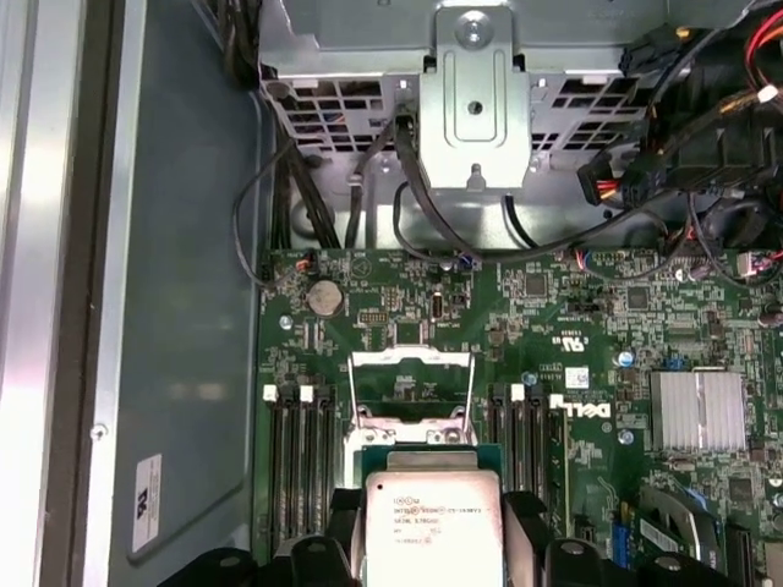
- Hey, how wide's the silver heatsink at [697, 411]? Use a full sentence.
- A gripper closing on the silver heatsink at [697, 411] needs an opening of about 4.7 cm.
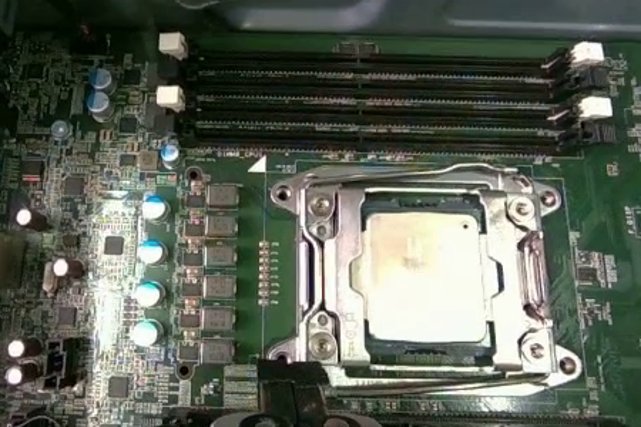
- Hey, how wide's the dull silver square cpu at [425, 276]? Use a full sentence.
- A gripper closing on the dull silver square cpu at [425, 276] needs an opening of about 4.3 cm.
